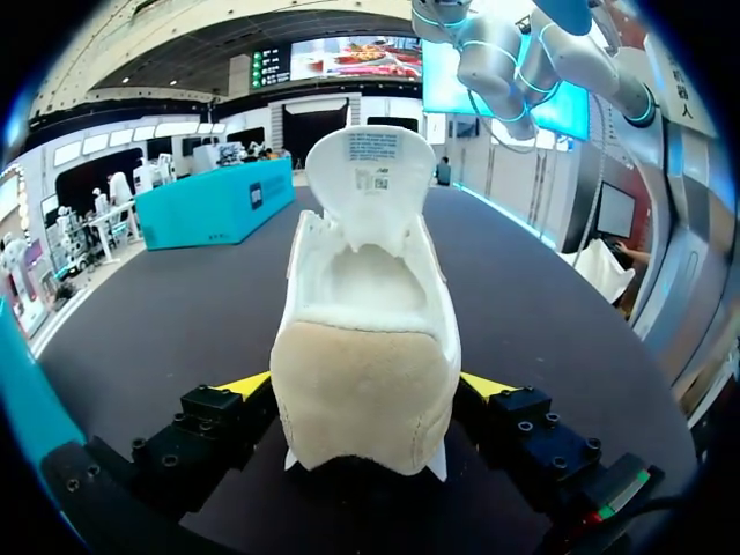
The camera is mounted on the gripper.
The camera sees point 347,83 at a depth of 5.284 metres.
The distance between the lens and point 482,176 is 4.554 metres.
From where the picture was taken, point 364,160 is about 0.126 metres away.
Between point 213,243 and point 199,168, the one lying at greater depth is point 199,168.
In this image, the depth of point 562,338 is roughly 0.203 metres.
